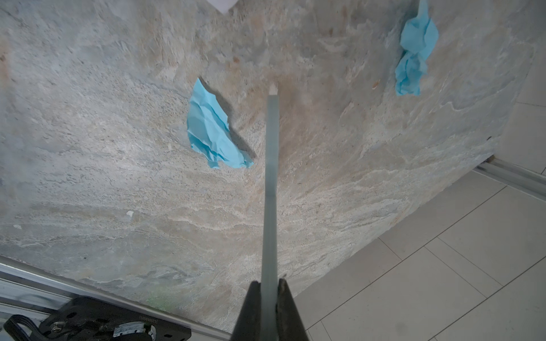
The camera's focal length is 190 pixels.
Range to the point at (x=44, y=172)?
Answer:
15.3 centimetres
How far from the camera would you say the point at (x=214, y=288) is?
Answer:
31.3 centimetres
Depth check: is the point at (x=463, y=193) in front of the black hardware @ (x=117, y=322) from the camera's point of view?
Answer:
Nope
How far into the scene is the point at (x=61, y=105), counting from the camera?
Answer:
13.7 centimetres
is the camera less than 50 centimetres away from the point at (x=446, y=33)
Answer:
Yep
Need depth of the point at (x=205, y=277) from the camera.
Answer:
29.0 centimetres
